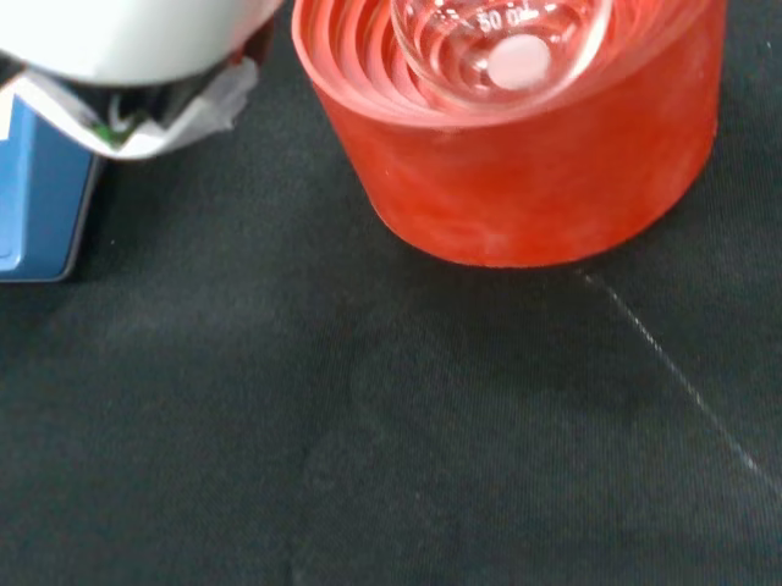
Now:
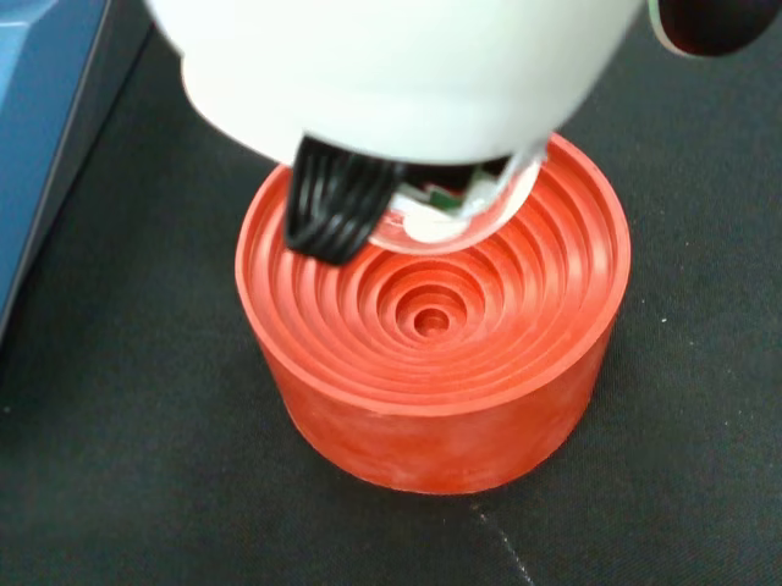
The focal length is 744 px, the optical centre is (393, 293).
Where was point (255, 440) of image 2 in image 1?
[344, 237]
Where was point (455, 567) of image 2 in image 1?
[558, 327]
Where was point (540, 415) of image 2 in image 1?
[638, 131]
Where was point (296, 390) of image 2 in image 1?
[361, 140]
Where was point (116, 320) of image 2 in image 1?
[207, 151]
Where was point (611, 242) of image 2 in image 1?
out of view
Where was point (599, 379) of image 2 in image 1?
[720, 128]
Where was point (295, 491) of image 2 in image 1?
[385, 277]
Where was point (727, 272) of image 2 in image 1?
out of view
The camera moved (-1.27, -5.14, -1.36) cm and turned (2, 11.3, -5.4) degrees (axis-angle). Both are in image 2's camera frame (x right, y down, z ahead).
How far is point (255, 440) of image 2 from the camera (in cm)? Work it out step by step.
Match in image 1: (344, 237)
Lens distortion: small
With the camera's turn undone = (344, 237) rotated by (-2, -11.3, 5.4) degrees = (198, 250)
Parallax in y = 250 - 440 = -190 px
Pixels from centre = 250 - 293 = -43 px
Depth = (focal length * move down - pixels from centre * move ahead) / parallax = (744 * (-5.14) - (-43) * (-1.36)) / (-190) = (-3824.16 - 58.48) / (-190) = -3882.64 / (-190) = 20.4 cm
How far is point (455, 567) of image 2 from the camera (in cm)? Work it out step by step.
Match in image 1: (558, 327)
Lens distortion: small
With the camera's turn undone = (558, 327) rotated by (-2, -11.3, 5.4) degrees = (404, 360)
Parallax in y = 360 - 567 = -207 px
Pixels from centre = 360 - 293 = 67 px
Depth = (focal length * move down - pixels from centre * move ahead) / parallax = (744 * (-5.14) - 67 * (-1.36)) / (-207) = (-3824.16 - (-91.12)) / (-207) = -3733.04 / (-207) = 18.0 cm
